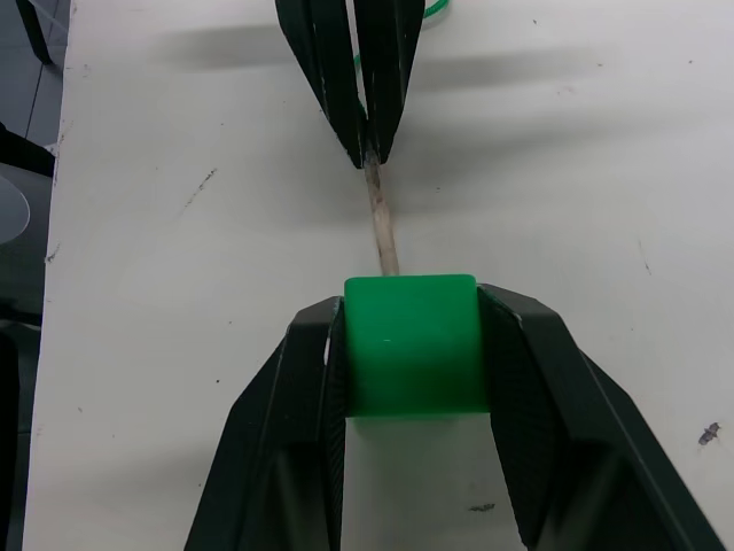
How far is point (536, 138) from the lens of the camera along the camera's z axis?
146 mm

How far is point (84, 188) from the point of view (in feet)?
0.440

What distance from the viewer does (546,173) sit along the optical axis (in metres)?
0.141

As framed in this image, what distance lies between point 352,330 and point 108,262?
80 mm

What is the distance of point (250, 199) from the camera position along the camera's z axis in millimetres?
134

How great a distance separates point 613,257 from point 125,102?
0.162 meters

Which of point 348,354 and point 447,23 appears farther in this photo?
point 447,23

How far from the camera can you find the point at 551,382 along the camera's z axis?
0.205 feet

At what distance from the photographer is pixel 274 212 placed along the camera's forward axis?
13.1cm

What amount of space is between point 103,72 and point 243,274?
0.093m

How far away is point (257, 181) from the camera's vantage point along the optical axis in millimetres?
136

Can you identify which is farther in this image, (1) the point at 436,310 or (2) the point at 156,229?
(2) the point at 156,229

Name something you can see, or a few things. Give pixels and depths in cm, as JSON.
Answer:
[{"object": "dark green block", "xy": [411, 344], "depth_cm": 8.6}]

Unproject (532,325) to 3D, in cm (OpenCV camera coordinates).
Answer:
(2.7, 0.9, 7.2)

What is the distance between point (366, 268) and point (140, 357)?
0.063m

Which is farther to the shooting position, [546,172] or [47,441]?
[546,172]

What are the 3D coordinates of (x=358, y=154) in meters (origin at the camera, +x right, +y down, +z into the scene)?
(-0.002, -0.032, 0.122)

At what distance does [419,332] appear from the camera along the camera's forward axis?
8.7cm
